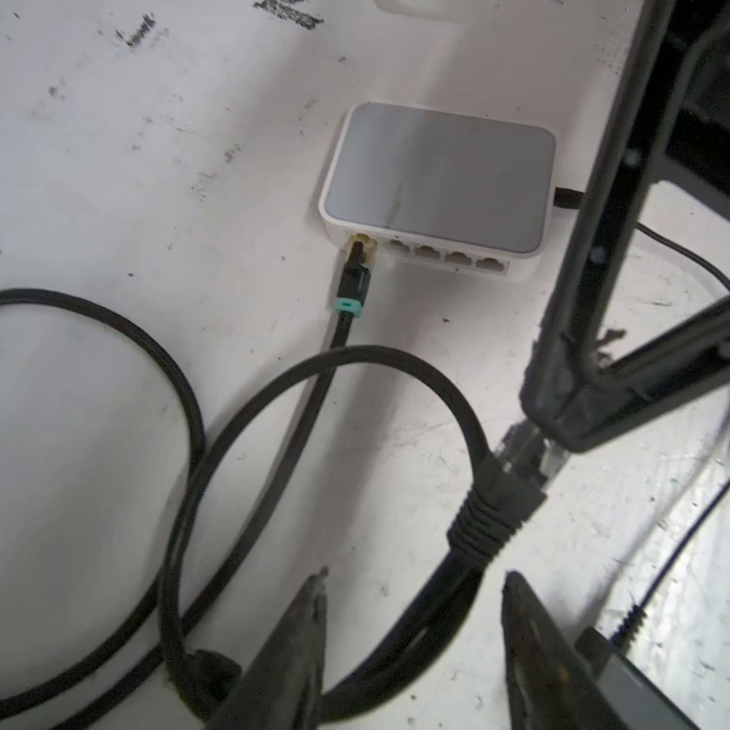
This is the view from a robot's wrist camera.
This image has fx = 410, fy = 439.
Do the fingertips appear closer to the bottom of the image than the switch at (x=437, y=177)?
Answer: Yes.
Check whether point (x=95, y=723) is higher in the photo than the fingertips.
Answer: No.
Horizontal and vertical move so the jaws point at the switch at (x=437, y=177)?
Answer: Right: 0.6 in and up: 2.8 in.
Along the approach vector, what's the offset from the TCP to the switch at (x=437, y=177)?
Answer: Approximately 5.5 in.
